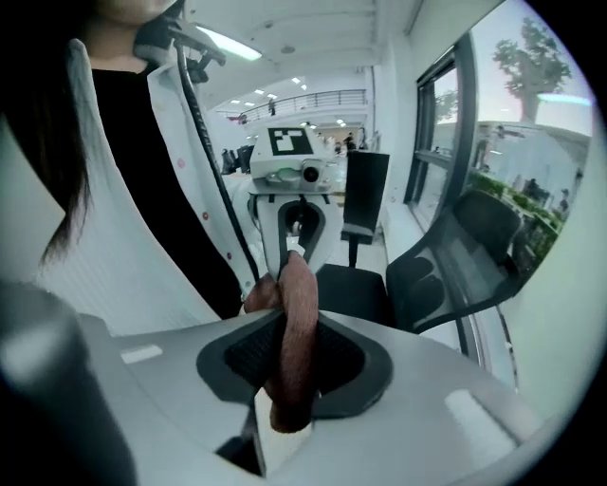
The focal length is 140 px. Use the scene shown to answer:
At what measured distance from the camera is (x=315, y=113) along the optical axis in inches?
222.35

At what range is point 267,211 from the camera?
14.8 cm

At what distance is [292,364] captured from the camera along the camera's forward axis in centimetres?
7.3

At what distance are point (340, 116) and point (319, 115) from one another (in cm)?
101.6

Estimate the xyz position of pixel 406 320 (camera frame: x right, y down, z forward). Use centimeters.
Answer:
(46.2, 35.7, 49.7)

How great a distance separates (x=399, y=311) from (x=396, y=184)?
1.687 metres

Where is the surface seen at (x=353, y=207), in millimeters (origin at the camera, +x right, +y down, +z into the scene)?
(568, -349, 1492)

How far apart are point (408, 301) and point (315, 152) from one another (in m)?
0.735

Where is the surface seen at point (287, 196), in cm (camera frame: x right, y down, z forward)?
(-1.6, -5.0, 16.2)

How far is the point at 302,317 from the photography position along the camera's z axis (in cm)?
8.7

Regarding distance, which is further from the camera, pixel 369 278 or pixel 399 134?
pixel 399 134

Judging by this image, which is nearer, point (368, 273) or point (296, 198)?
point (296, 198)

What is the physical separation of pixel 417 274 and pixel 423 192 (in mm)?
1542

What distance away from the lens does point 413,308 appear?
49.8 centimetres

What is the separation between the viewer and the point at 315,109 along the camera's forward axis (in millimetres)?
5514

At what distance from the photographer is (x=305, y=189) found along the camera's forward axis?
0.536 ft

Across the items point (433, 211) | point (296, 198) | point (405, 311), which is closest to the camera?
point (296, 198)

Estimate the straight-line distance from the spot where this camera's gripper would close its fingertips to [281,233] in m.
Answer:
0.066

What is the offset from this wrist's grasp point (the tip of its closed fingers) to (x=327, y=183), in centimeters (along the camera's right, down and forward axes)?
(3.9, -12.0, 5.8)

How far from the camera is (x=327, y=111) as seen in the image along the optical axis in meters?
5.479

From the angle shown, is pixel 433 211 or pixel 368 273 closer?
pixel 368 273

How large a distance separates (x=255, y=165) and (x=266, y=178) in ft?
0.064

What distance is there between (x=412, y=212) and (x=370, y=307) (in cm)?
145.4

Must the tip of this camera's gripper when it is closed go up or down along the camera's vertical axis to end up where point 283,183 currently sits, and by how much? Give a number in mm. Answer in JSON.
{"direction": "up", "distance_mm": 117}

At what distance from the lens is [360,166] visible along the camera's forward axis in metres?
1.228

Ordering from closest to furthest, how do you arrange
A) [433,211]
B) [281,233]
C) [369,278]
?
[281,233] < [369,278] < [433,211]
